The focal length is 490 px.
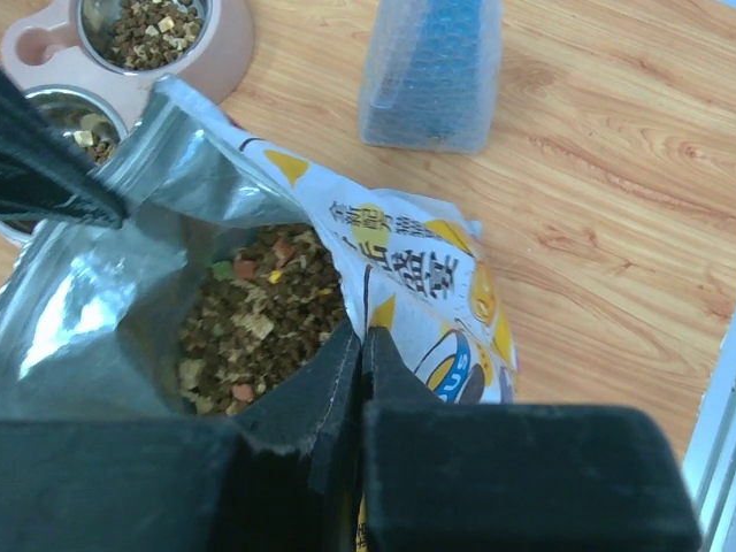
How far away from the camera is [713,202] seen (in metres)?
0.436

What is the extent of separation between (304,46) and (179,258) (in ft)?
1.020

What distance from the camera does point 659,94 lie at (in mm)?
449

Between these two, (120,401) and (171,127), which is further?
(120,401)

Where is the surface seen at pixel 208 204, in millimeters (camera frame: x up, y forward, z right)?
(33, 226, -72)

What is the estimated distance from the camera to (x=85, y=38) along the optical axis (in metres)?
0.424

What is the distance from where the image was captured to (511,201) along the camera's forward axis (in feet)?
1.453

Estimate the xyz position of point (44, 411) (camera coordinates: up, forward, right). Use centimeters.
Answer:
(-5.8, 21.4, -13.9)

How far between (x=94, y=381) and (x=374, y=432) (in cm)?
23.4

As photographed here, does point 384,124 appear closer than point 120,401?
No

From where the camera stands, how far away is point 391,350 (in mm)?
118

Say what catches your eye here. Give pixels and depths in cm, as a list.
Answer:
- pet food (259, 323): 30.0 cm

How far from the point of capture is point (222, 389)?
296 millimetres

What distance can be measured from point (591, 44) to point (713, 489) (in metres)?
0.437

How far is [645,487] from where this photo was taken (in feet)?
0.099

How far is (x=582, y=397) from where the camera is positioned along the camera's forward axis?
16.57 inches

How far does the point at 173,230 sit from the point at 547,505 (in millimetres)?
226

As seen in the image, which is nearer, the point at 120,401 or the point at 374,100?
the point at 120,401
